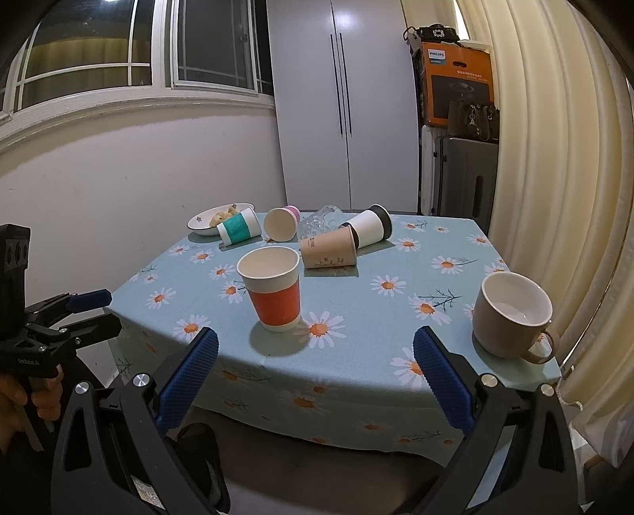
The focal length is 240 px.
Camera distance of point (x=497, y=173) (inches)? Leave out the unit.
35.8
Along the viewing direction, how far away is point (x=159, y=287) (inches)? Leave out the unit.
16.6
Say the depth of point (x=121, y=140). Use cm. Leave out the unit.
55.8
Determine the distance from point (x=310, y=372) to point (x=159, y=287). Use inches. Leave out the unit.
14.3
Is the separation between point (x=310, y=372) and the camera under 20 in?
Yes.
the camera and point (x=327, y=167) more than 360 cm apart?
No.
